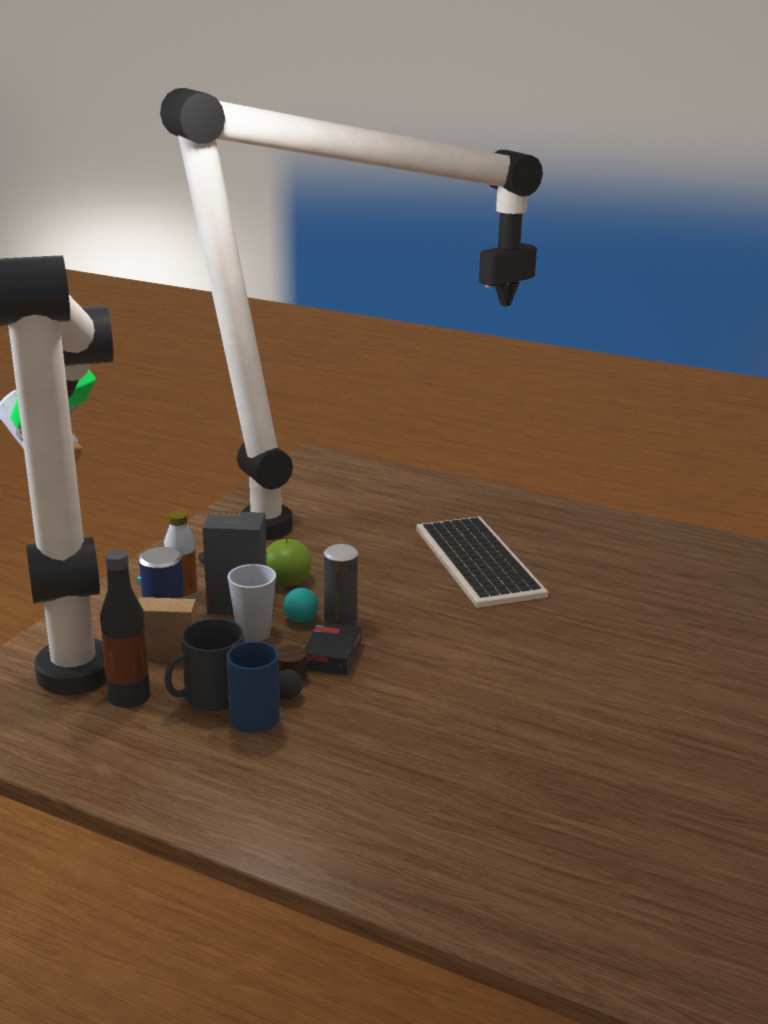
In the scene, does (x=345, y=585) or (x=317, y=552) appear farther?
(x=317, y=552)

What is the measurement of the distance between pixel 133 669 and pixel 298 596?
0.314m

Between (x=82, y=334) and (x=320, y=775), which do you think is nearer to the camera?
(x=320, y=775)

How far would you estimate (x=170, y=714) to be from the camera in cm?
160.7

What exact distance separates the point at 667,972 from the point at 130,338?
17.626 ft

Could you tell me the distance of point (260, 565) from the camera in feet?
5.876

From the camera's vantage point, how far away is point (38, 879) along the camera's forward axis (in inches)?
99.06

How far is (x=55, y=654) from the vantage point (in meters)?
1.642

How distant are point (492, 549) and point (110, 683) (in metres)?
0.749

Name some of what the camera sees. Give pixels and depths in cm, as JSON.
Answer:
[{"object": "cup", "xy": [253, 599], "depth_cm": 174.0}]

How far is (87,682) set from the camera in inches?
64.59

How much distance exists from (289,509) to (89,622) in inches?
22.71

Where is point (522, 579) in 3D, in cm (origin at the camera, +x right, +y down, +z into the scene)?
(23.7, 11.6, 194.8)

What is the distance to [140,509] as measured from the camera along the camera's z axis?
4.219 metres

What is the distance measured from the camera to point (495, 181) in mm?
2090

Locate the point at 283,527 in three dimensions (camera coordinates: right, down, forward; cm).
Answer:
(-18.5, 2.9, 209.9)

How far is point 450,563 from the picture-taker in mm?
2001

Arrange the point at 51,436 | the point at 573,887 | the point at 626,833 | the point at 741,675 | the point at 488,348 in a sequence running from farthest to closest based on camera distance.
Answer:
the point at 488,348 → the point at 741,675 → the point at 51,436 → the point at 626,833 → the point at 573,887
